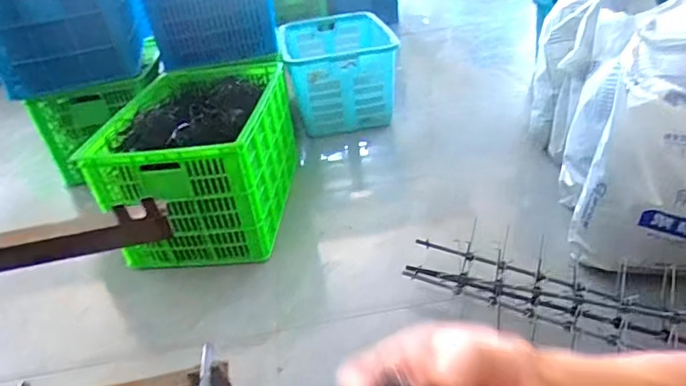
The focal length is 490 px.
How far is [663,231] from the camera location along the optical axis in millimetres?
1051

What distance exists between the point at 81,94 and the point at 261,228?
1003 mm

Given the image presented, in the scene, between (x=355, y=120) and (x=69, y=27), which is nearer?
(x=69, y=27)

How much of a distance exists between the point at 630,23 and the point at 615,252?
634 mm

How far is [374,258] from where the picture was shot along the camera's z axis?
141.1 centimetres

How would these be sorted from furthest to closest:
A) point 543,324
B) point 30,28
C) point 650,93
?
point 30,28 > point 543,324 > point 650,93

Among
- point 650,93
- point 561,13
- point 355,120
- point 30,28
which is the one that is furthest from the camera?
point 355,120

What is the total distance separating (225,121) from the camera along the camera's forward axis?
1.404 meters

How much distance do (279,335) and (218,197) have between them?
1.316 feet

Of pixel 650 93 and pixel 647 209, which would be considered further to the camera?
pixel 647 209

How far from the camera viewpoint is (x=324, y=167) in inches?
94.01

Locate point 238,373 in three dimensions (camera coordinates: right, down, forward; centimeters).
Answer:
(-22.6, 38.9, 104.8)

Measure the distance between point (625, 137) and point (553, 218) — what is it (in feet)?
1.704

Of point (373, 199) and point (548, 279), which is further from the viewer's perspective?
point (373, 199)

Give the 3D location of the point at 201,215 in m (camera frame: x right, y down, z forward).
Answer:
(-0.390, 0.062, 1.336)

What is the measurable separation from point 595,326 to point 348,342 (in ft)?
1.767

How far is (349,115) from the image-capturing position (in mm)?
2429

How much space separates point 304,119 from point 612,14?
1.291m

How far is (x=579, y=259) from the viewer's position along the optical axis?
123.5 cm

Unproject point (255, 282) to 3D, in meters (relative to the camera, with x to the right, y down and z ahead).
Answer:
(-0.254, 0.258, 1.405)

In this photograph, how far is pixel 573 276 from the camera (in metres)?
1.110

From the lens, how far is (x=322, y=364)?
1.110m

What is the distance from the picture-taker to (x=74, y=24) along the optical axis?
5.680 feet
